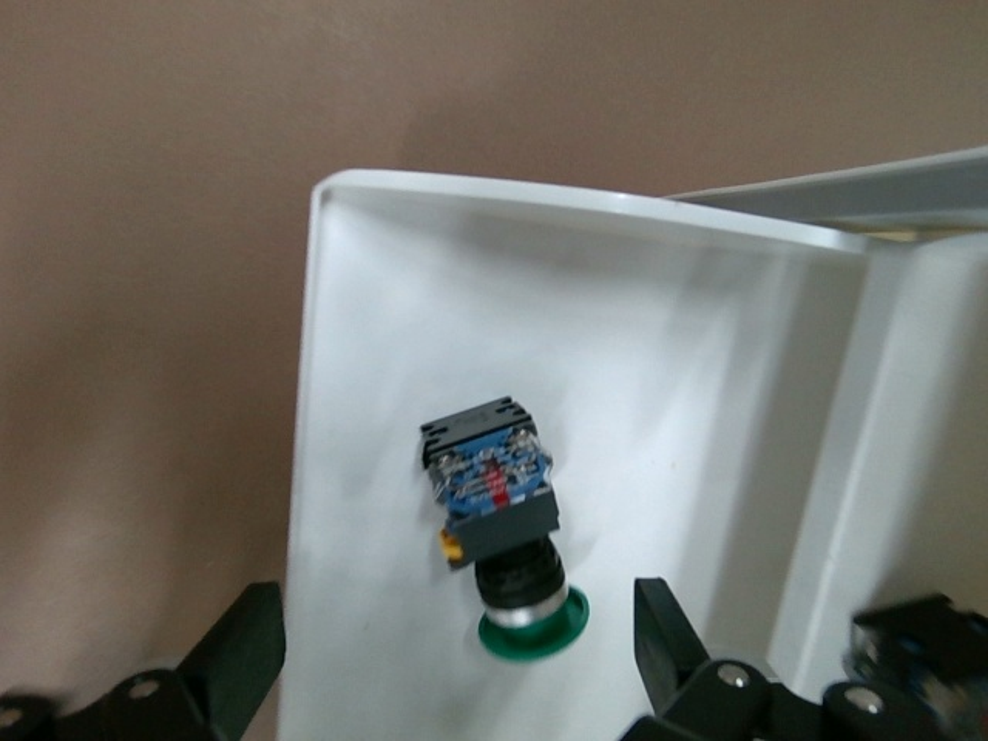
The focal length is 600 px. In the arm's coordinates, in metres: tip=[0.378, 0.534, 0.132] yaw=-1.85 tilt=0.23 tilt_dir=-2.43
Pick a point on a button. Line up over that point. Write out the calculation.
Button: pixel (497, 519)
Where the gripper would land: (447, 547)
Offset right in the image ~ 0.015 m
Offset up in the image ~ 0.009 m
Image right, in the arm's axes = (cos(yaw), sin(yaw)) = (cos(-1.85), sin(-1.85)) = (-0.276, -0.961)
Image up, in the arm's axes = (-sin(yaw), cos(yaw)) = (0.961, -0.276)
Move = offset right * image right + offset up * image up = 0.015 * (-0.276, -0.961) + 0.009 * (0.961, -0.276) = (0.005, -0.017) m
Target = tip + move = (0.378, 0.534) + (0.005, -0.017) = (0.383, 0.517) m
Length of the move = sqrt(0.005**2 + (-0.017)**2) = 0.018 m
Lined up to begin with (within 0.02 m)? 0.018 < 0.02, so yes
